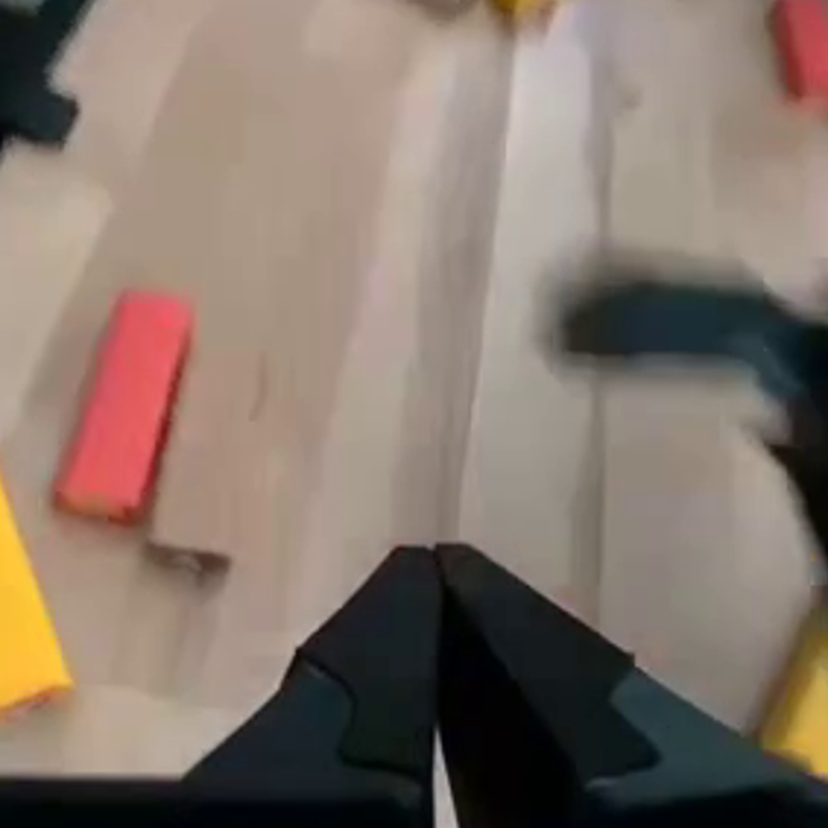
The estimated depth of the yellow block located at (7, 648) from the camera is 9.2 in.
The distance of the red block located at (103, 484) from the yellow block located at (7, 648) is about 2.0 in.
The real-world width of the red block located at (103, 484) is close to 1.0 in.
